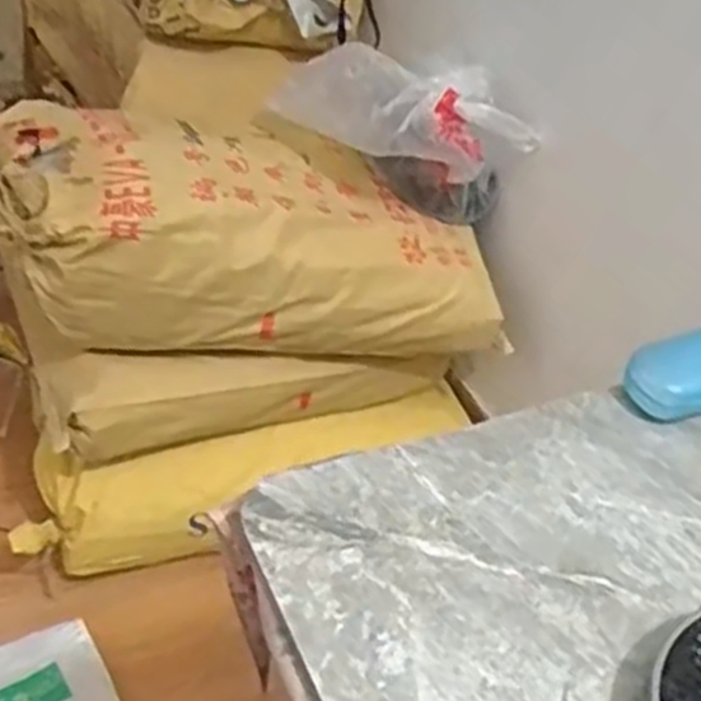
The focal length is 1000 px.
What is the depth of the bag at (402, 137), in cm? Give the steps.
Endpoints: (296, 66), (495, 196)
Physical span ≈ 29.7 cm
Apparent span = √((495 - 296)² + (196 - 66)²) = 238 px
Distance = focal length · physical span / apparent span = 1000 · 29.7 / 238 = 124.8 cm
